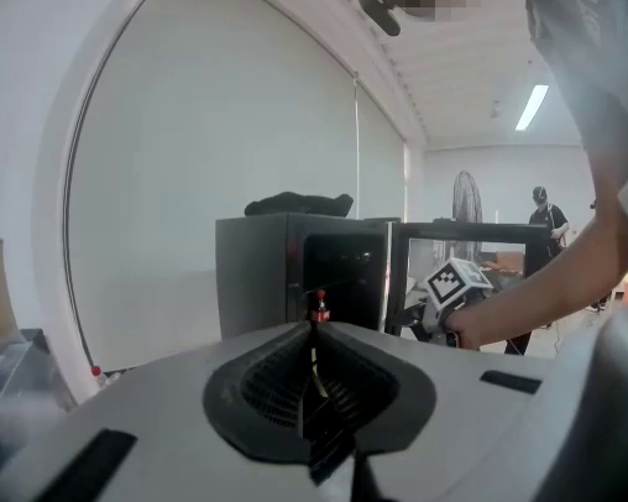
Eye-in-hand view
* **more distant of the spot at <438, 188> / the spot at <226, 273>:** the spot at <438, 188>
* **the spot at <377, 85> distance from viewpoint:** 1413 millimetres
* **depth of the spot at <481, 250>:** 350 millimetres
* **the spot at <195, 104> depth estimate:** 530 millimetres
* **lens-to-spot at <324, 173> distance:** 1165 millimetres
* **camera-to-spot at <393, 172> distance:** 2104 millimetres
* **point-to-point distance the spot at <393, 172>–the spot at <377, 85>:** 1036 millimetres
